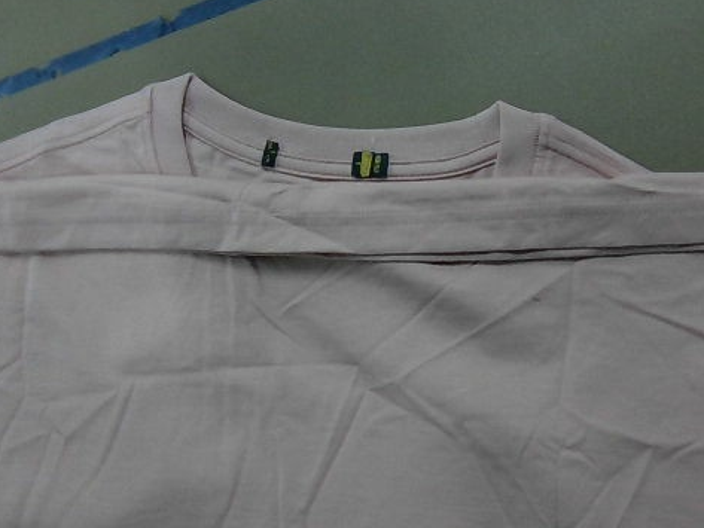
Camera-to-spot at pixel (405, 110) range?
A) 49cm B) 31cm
B
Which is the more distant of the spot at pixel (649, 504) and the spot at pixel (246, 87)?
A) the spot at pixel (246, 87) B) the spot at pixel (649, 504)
A
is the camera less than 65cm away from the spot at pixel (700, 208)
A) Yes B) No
A
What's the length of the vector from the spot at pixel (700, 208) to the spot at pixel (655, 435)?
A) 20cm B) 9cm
B
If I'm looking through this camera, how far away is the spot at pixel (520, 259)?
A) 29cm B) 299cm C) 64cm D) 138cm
A
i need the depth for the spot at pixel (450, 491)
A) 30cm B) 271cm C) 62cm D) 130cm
A
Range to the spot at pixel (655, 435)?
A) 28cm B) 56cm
A
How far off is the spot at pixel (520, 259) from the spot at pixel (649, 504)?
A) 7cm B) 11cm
B
